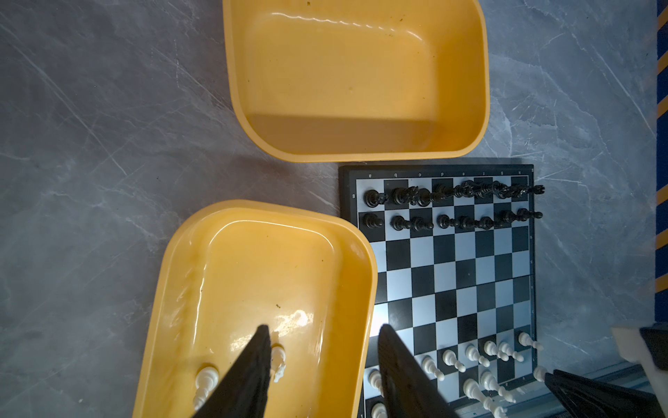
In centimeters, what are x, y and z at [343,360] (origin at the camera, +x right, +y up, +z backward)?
(1.7, -13.9, -22.4)

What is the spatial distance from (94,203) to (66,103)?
0.264 feet

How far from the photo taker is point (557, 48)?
0.359 meters

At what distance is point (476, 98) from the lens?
0.241 meters

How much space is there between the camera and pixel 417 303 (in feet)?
0.897

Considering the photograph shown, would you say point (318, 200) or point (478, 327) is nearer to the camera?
point (318, 200)

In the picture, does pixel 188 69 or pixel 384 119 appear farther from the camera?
pixel 384 119

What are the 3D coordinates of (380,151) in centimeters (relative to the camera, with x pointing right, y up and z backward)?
(6.3, 5.8, -27.0)

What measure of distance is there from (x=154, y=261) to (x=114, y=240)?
0.117ft

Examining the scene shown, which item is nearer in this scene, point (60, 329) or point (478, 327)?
point (60, 329)

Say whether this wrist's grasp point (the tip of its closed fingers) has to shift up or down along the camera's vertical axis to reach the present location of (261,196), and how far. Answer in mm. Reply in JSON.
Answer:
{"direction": "up", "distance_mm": 59}

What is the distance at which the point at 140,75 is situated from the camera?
0.688 feet

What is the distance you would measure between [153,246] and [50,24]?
0.617 ft

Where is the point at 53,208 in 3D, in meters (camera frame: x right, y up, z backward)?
(-0.226, -0.003, -0.194)

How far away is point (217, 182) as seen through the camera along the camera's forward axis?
22.8cm

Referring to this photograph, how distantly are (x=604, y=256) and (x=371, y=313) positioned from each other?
0.473 metres

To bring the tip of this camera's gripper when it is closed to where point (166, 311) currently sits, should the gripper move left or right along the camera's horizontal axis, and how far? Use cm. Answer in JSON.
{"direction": "left", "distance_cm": 11.3}

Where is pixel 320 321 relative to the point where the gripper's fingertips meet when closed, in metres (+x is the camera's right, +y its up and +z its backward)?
(-0.005, -0.068, -0.160)

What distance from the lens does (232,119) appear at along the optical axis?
9.09 inches

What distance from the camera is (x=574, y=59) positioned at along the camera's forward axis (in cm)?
37.0

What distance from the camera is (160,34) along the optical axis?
21.3cm

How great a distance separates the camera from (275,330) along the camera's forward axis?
24.1cm

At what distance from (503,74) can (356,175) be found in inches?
10.69

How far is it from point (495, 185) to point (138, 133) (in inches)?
15.34

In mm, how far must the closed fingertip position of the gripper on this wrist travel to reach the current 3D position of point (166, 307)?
135
